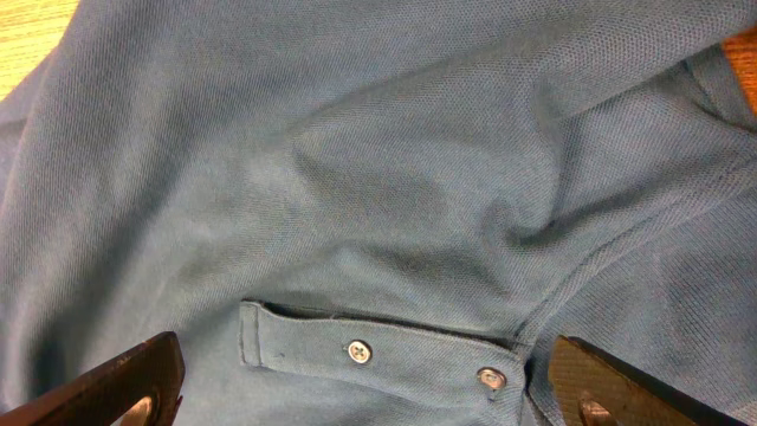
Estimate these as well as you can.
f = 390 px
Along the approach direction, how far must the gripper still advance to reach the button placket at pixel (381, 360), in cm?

Approx. 7.0 cm.

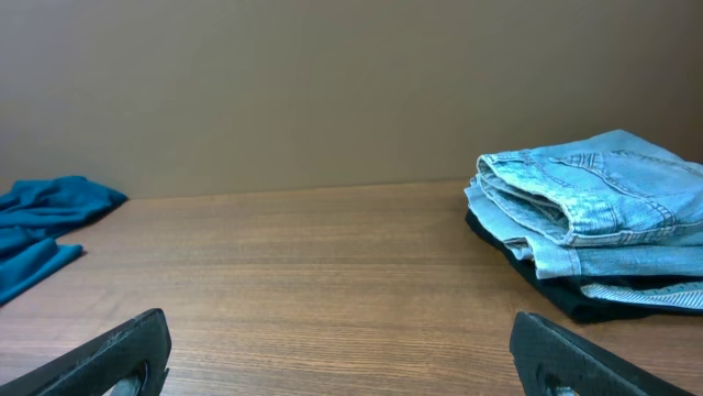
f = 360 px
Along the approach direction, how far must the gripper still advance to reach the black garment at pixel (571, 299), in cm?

Approx. 16.7 cm.

